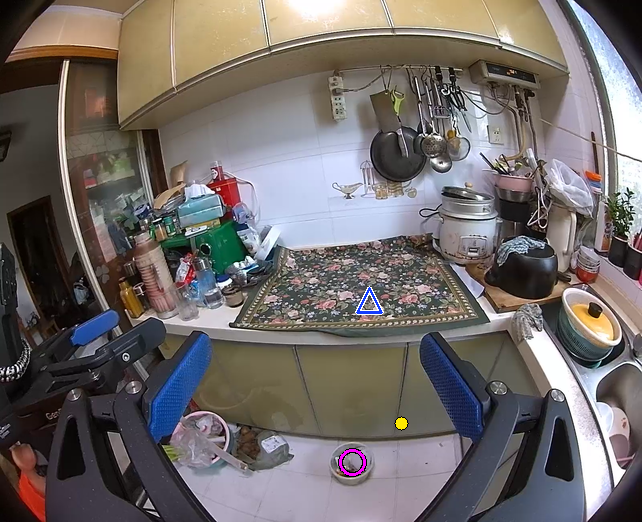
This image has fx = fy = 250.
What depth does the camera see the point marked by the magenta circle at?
about 28.6 in
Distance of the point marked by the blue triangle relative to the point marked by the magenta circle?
about 25.8 in
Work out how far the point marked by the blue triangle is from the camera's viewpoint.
about 28.7 in
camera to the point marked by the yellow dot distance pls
about 31.7 in
